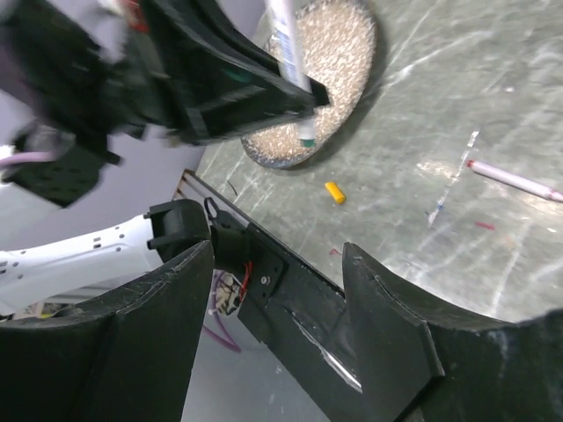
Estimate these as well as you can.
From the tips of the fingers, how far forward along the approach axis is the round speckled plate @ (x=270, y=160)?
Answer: About 12 inches.
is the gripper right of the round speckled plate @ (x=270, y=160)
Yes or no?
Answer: Yes.
